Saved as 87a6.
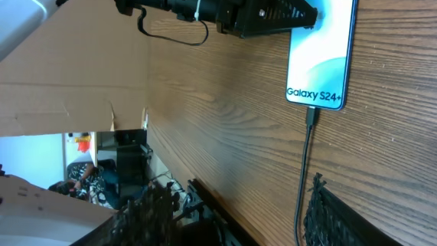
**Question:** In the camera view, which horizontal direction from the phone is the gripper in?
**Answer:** left

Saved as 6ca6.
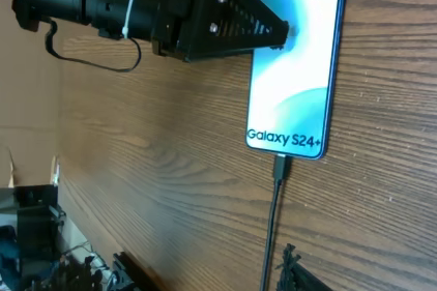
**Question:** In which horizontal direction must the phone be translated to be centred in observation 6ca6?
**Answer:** left

